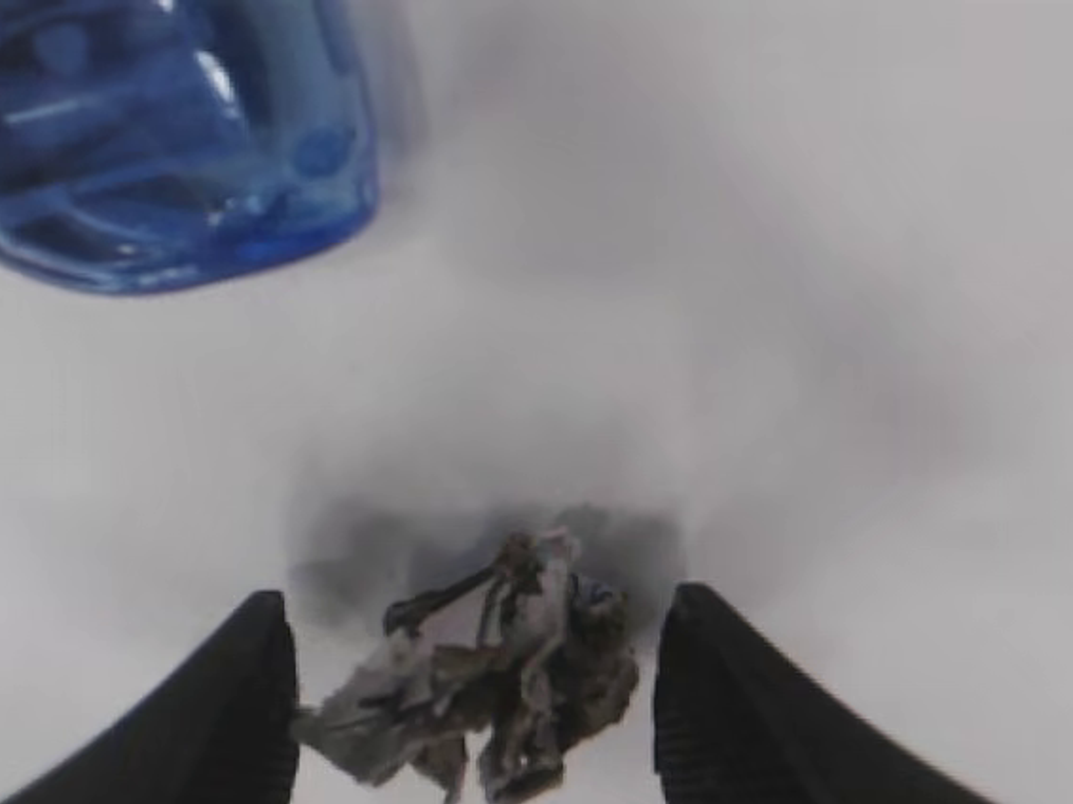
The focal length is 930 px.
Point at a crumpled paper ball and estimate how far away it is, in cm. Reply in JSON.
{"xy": [476, 702], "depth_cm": 10.8}
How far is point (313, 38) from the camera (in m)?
0.080
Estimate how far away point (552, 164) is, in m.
0.098
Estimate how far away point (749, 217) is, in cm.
10.0
